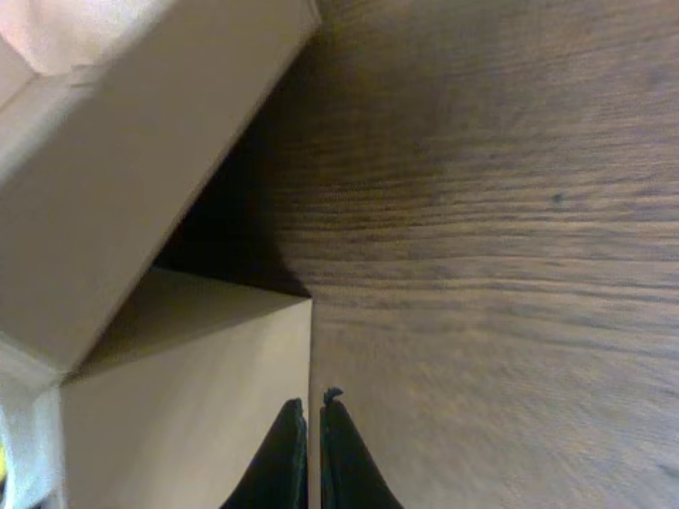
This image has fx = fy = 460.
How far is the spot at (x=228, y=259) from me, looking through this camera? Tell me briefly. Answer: The spot at (x=228, y=259) is at a depth of 197 millimetres.
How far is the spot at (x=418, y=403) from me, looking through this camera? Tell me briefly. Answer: The spot at (x=418, y=403) is at a depth of 158 millimetres.
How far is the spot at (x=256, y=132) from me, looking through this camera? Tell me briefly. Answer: The spot at (x=256, y=132) is at a depth of 179 millimetres.
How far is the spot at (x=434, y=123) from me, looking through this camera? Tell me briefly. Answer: The spot at (x=434, y=123) is at a depth of 142 millimetres.
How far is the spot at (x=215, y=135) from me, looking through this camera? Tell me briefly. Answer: The spot at (x=215, y=135) is at a depth of 123 millimetres.
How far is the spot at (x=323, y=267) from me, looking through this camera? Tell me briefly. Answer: The spot at (x=323, y=267) is at a depth of 171 millimetres.
